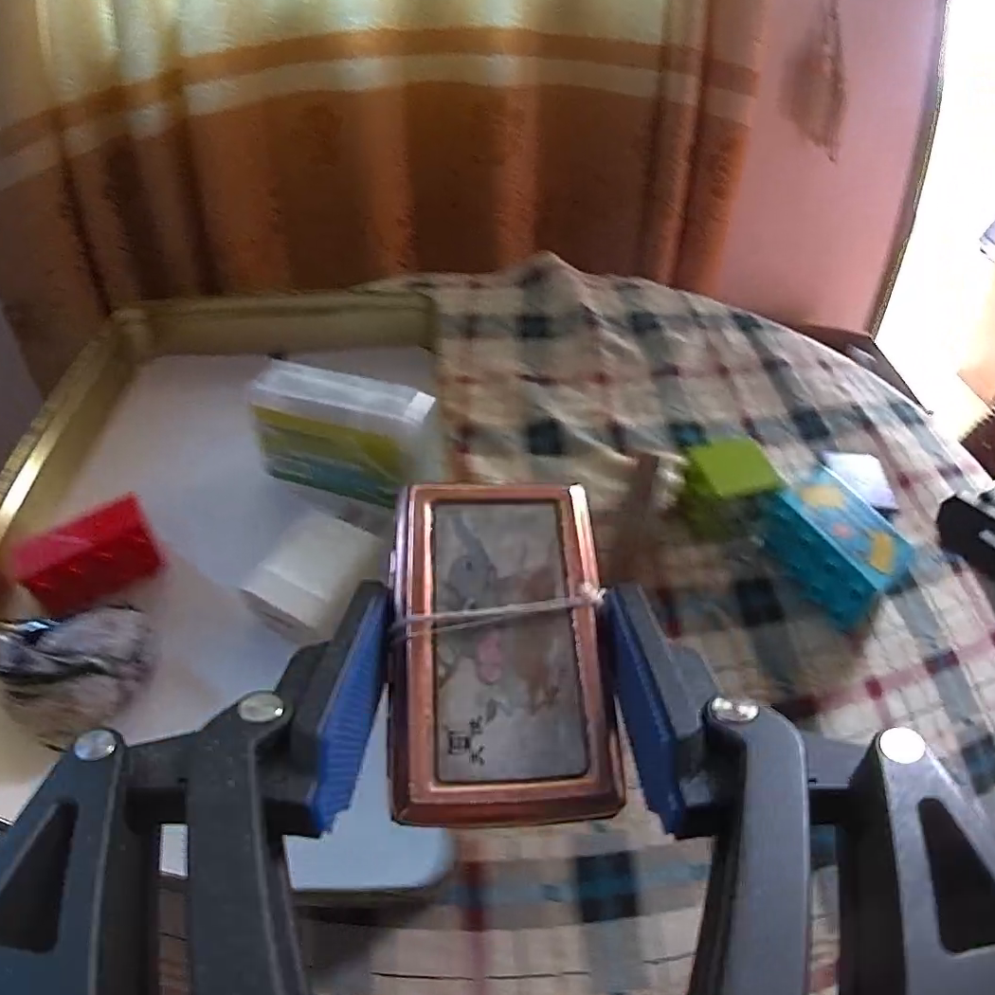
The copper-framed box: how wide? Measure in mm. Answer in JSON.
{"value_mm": 40}
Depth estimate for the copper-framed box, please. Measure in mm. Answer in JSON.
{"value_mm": 105}
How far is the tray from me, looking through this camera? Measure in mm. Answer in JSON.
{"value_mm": 212}
